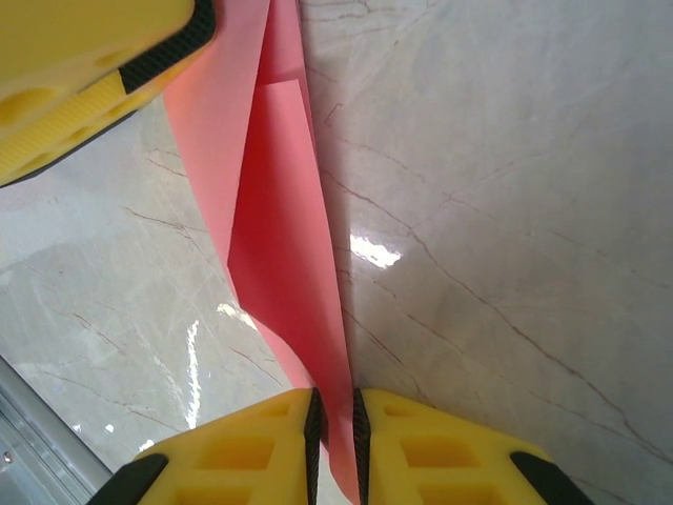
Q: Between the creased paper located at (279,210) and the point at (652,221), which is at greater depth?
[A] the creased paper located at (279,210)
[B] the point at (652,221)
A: [A] the creased paper located at (279,210)
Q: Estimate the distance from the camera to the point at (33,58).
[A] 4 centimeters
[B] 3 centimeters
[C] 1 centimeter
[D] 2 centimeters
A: [A] 4 centimeters
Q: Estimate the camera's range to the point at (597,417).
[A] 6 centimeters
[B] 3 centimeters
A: [A] 6 centimeters
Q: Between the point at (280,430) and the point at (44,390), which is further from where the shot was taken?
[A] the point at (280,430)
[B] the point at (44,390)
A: [B] the point at (44,390)
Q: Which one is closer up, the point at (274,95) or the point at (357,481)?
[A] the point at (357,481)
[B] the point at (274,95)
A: [B] the point at (274,95)
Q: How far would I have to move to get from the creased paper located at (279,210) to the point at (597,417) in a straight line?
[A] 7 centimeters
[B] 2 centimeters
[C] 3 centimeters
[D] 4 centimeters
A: [A] 7 centimeters
